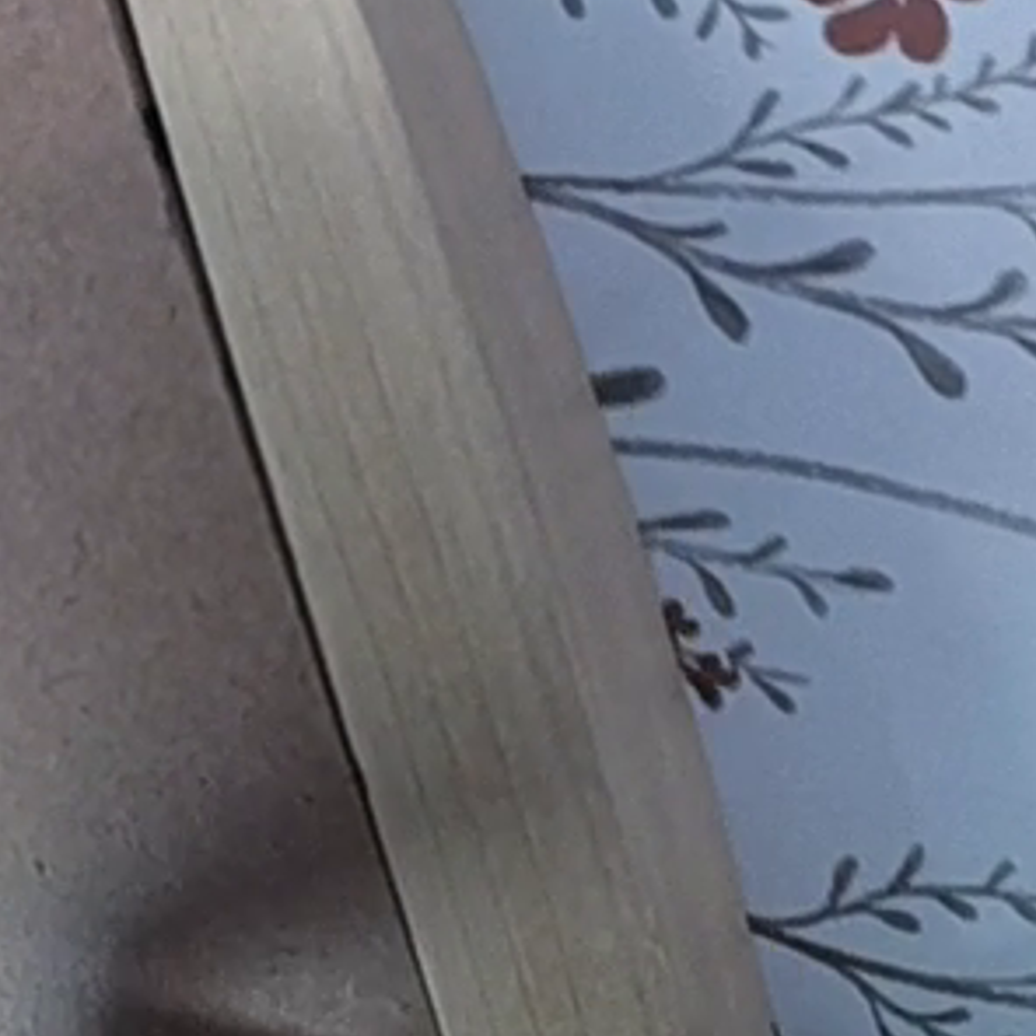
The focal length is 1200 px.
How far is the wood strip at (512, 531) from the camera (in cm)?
9.7
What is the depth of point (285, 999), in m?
0.107
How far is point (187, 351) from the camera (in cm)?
10.3
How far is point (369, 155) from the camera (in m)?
0.092
